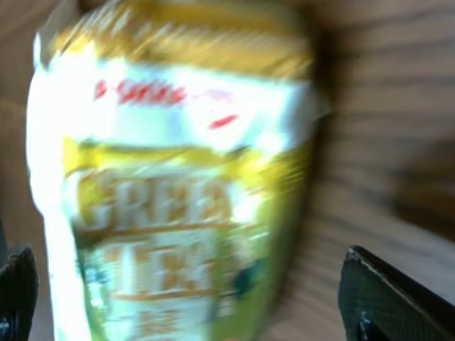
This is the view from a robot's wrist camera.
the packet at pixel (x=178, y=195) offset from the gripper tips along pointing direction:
1.5 centimeters
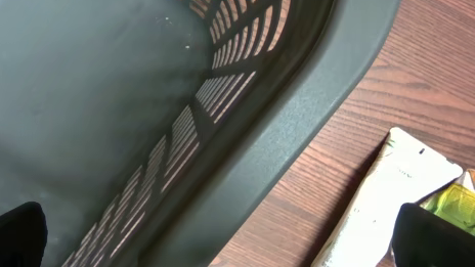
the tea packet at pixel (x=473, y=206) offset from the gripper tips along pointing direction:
20.2 centimeters
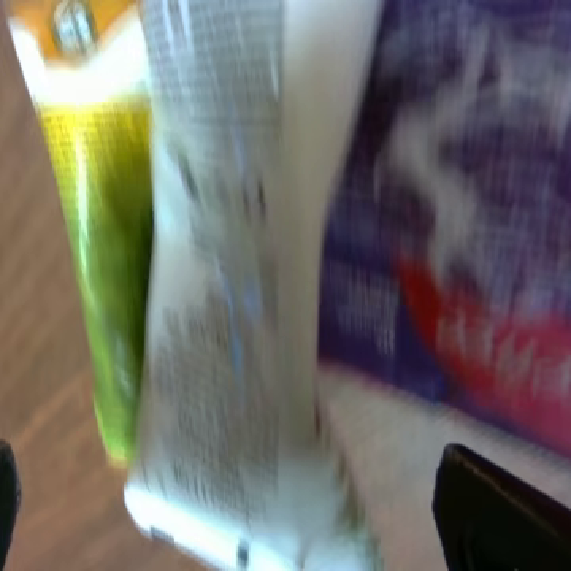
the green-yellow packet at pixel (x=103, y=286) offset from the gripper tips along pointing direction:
4.8 centimeters
